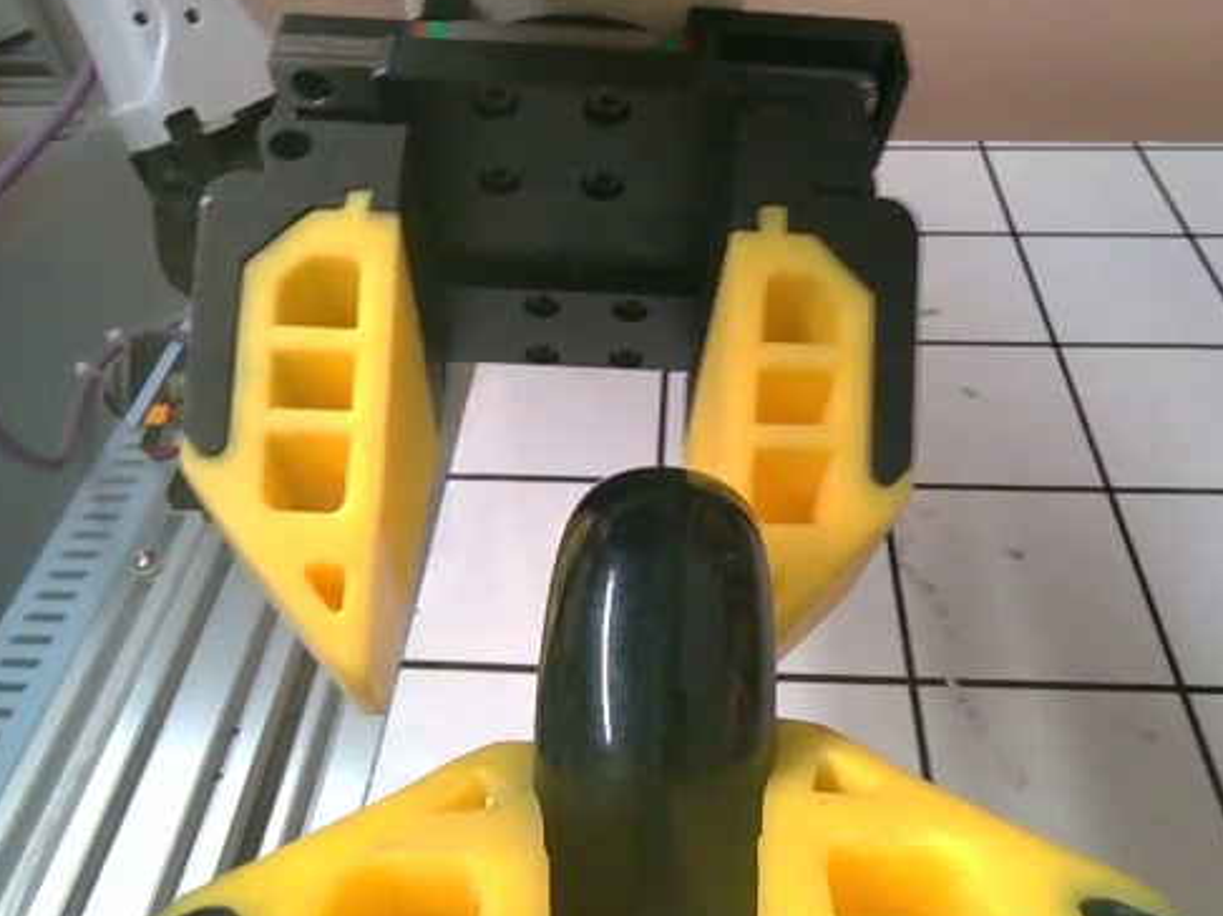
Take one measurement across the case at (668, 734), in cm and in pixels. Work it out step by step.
Physical span ≈ 1.9 cm
Endpoints: (534, 734), (773, 734)
Apparent span = 773 − 534 = 239 px
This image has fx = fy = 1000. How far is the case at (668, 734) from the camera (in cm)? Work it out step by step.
Depth = focal length × physical span ÷ apparent span = 1000 × 1.9 ÷ 239 = 7.9 cm
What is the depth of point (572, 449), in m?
0.470
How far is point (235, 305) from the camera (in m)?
0.126
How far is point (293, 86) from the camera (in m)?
0.148
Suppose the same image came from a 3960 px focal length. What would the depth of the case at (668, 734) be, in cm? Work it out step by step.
Depth = focal length × physical span ÷ apparent span = 3960 × 1.9 ÷ 239 = 31.5 cm
